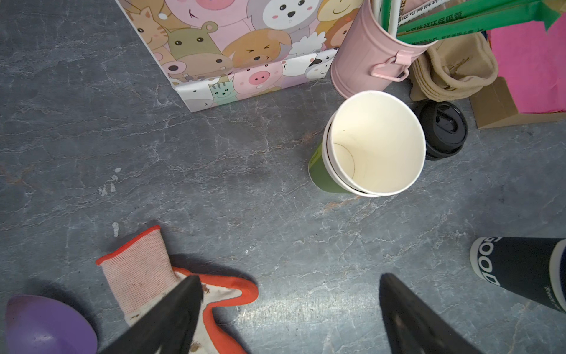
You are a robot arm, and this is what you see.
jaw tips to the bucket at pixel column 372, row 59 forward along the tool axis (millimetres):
208
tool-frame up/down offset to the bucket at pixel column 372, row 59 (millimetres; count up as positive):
96
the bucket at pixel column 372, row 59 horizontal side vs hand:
right
